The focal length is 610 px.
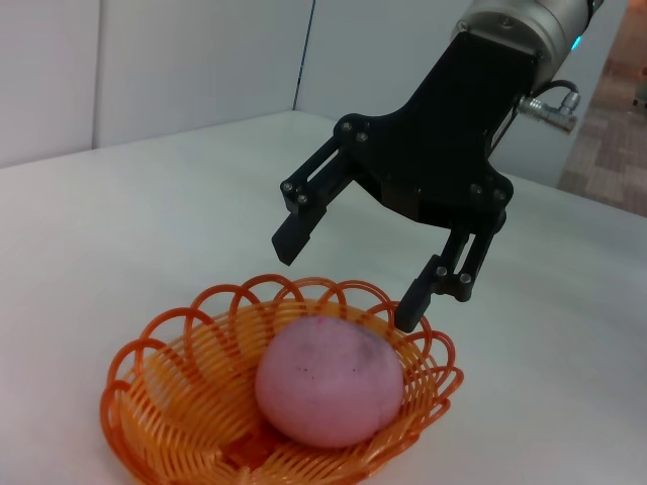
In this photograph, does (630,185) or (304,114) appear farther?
(630,185)

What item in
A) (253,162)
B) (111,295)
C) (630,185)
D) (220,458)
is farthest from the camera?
(630,185)

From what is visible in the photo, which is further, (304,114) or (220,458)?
(304,114)

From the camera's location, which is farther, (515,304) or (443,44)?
(443,44)

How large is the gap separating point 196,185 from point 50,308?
220 mm

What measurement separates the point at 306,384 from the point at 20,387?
128mm

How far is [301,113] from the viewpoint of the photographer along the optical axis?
2.775 ft

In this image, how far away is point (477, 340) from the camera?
0.387 metres

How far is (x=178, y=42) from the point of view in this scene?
597 millimetres

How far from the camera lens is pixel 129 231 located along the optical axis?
0.423 meters

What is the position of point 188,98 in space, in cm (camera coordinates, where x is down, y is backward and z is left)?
(-15.3, -64.2, 13.3)

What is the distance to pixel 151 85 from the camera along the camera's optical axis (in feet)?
1.926

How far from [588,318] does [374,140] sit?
27.4 cm

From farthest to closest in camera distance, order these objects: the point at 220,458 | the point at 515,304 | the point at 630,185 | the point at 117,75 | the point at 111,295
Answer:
the point at 630,185
the point at 117,75
the point at 515,304
the point at 111,295
the point at 220,458

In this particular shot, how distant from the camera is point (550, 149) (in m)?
0.764

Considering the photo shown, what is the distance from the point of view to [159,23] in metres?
0.565

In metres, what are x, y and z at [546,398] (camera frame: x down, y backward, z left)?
(0.085, -0.344, -0.127)

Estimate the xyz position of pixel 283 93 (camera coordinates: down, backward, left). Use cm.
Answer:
(-20.0, -81.1, 4.3)

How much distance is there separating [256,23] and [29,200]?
0.366m

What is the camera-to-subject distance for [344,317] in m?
0.319

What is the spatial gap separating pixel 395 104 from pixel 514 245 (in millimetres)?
324

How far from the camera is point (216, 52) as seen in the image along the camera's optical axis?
655mm

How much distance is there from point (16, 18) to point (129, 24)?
0.111 m
